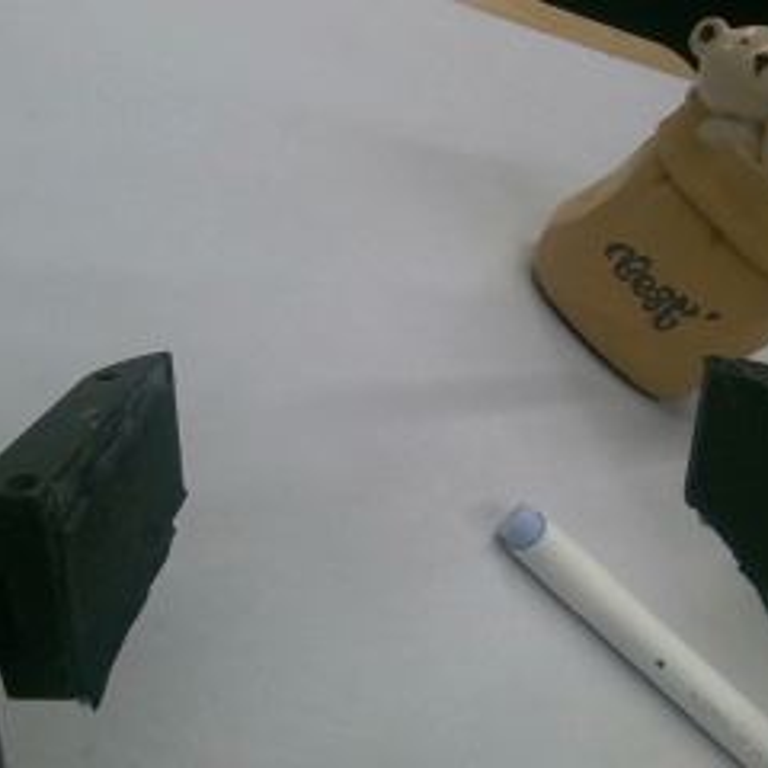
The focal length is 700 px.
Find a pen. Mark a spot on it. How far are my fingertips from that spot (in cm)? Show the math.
Where the fingertips would meet: at (426, 396), depth ≈ 11.2 cm
Pen: at (651, 641), depth ≈ 16.5 cm
Ahead = object depth - fingertip depth = 16.5 - 11.2 = 5.3 cm
Right of the fingertips ≈ 5.8 cm
Down from the fingertips ≈ 5.9 cm
Total distance = sqrt(ahead^2 + right^2 + down^2) = sqrt(5.3^2 + 5.8^2 + 5.9^2) = 9.8 cm
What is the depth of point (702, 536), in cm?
21.2
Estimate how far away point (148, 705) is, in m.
0.117
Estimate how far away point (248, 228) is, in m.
0.201
